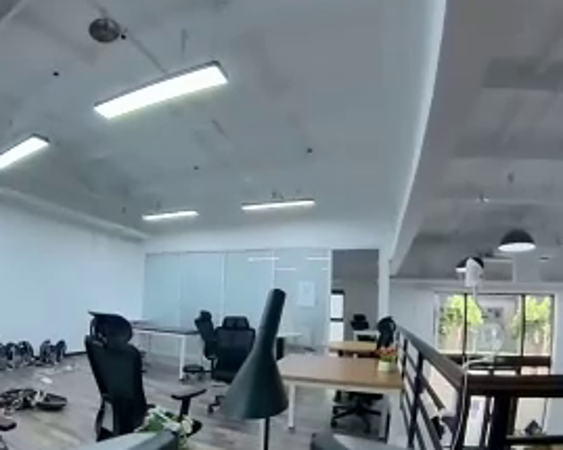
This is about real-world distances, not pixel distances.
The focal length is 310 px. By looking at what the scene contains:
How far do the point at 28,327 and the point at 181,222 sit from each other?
11.982ft

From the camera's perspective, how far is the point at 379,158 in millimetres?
4913

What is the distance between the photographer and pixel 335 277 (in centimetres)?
592.6

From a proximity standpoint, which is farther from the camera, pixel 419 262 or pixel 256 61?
pixel 419 262

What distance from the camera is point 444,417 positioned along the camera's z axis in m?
1.153

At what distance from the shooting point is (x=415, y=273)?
6255mm

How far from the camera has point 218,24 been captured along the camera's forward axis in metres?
2.686

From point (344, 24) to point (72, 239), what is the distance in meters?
5.708

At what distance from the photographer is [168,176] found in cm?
584.9

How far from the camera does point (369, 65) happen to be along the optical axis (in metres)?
3.146

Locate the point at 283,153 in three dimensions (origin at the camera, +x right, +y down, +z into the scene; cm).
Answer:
(4.0, -113.2, 503.4)

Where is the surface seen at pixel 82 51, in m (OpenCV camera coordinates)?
(-1.960, -1.873, 2.747)

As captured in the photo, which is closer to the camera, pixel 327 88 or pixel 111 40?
pixel 111 40

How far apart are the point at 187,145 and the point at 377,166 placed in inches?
120.16

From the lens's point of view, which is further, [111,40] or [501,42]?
[111,40]

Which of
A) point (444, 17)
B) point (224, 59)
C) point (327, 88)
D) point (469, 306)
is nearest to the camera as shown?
point (444, 17)

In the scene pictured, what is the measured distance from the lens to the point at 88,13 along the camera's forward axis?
7.673 feet

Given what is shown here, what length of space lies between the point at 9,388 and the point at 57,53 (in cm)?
402.4

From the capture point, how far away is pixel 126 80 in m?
3.287

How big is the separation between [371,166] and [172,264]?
430.3 cm

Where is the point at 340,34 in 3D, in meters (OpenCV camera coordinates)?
(0.558, -1.772, 2.790)

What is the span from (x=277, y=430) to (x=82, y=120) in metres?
4.630

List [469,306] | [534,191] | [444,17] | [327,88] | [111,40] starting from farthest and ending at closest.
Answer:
[469,306] → [534,191] → [327,88] → [111,40] → [444,17]
